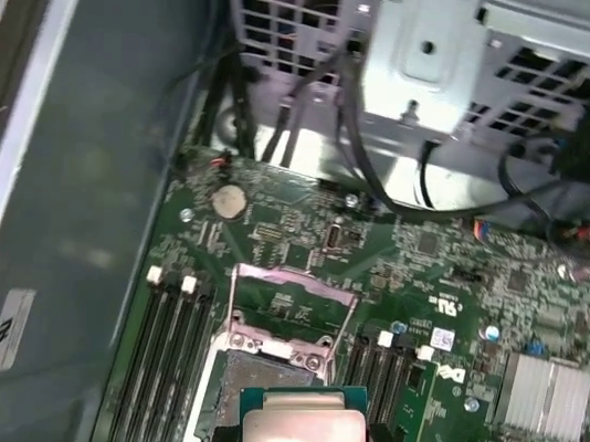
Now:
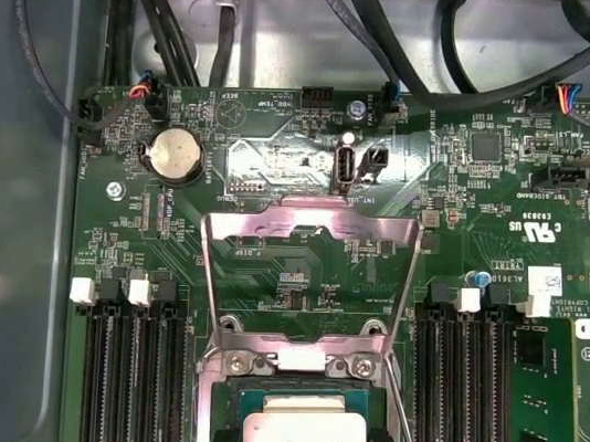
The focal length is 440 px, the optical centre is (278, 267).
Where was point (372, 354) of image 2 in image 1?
[320, 357]
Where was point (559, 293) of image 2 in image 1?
[449, 349]
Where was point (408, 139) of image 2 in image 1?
[379, 227]
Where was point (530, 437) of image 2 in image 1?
[401, 430]
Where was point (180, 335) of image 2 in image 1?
[205, 315]
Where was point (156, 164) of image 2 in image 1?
[216, 205]
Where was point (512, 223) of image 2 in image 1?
[431, 297]
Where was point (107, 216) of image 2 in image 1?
[177, 229]
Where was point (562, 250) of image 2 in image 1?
[459, 322]
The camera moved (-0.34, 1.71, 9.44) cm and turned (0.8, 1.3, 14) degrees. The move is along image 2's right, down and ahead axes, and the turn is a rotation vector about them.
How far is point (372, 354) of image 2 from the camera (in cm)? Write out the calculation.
Match in image 1: (320, 357)
Lens distortion: small
Corrected for the turn = (320, 357) rotated by (-0.8, -1.3, -14) degrees = (331, 351)
Shift in x = 331 - 372 = -41 px
Pixels from centre = 331 - 278 = 53 px
Depth = (focal length * move right - pixels from centre * move ahead) / shift = (440 * (-0.34) - 53 * 9.44) / (-41) = (-149.6 - 500.32) / (-41) = -649.92 / (-41) = 15.9 cm
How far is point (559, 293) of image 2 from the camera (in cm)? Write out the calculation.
Match in image 1: (449, 349)
Lens distortion: small
Corrected for the turn = (449, 349) rotated by (-0.8, -1.3, -14) degrees = (453, 312)
Shift in x = 453 - 559 = -106 px
Pixels from centre = 453 - 278 = 175 px
Depth = (focal length * move right - pixels from centre * move ahead) / shift = (440 * (-0.34) - 175 * 9.44) / (-106) = (-149.6 - 1652) / (-106) = -1801.6 / (-106) = 17.0 cm
